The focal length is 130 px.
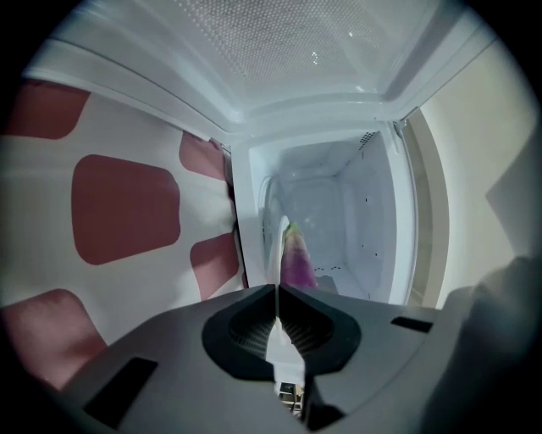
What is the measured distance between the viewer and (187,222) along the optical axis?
0.11m

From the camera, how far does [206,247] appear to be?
0.431 ft

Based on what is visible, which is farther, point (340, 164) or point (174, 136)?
point (340, 164)

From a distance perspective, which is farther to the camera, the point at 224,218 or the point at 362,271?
the point at 362,271

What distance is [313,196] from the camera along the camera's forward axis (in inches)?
15.36

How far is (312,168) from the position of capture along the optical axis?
332 millimetres

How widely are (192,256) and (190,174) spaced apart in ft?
0.28

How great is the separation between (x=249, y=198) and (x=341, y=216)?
0.32 m

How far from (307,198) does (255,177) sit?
0.26 metres

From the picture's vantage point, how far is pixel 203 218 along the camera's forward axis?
0.13 m

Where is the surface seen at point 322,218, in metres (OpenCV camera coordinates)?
(0.156, -0.004, 0.388)

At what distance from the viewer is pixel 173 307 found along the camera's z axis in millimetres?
78

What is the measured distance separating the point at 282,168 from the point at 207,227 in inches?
9.40

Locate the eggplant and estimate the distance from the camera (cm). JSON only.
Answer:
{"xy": [296, 261], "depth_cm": 13.5}

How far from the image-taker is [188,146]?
113 mm

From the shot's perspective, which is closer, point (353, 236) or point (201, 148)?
point (201, 148)

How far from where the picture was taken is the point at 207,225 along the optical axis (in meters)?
0.14

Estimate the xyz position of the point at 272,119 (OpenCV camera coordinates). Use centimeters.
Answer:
(-0.1, -10.9, 11.9)
